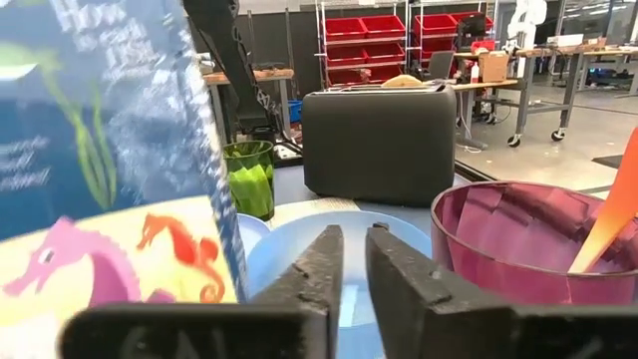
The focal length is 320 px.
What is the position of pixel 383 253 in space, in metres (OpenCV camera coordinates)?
(0.016, 0.019, 0.082)

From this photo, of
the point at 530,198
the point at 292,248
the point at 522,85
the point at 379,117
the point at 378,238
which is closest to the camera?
the point at 378,238

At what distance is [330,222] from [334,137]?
7.03 inches

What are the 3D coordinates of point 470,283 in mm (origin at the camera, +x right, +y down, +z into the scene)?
(30, 21, 64)

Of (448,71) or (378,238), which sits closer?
(378,238)

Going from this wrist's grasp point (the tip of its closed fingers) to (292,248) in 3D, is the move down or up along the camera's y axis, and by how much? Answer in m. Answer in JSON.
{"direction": "down", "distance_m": 0.057}

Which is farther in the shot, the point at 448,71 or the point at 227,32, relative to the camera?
the point at 448,71

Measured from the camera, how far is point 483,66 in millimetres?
2753

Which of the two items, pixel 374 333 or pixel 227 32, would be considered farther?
pixel 227 32

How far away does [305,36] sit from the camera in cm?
333.3

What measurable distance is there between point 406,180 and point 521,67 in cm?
304.8

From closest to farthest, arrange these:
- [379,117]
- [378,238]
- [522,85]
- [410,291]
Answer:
[410,291] → [378,238] → [379,117] → [522,85]

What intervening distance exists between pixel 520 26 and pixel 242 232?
10.286ft

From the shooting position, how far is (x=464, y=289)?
6.2 centimetres

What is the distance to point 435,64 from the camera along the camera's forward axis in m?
3.27

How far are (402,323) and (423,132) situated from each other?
1.354 ft

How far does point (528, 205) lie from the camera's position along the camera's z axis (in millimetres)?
206

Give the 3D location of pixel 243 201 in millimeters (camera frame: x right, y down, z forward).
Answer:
(-112, 32, 468)

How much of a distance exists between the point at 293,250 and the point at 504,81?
10.146ft

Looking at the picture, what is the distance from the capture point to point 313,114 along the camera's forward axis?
507mm

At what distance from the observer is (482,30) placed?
3.43 m

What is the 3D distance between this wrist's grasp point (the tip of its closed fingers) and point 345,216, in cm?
26.5

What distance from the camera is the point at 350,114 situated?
19.05 inches

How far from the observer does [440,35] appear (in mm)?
3494

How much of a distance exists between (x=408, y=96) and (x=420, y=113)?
1.13 inches

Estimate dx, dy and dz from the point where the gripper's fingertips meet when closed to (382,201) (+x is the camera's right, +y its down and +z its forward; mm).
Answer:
(88, 16, 404)

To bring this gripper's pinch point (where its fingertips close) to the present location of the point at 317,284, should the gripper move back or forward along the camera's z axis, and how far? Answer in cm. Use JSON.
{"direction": "back", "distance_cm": 4.5}
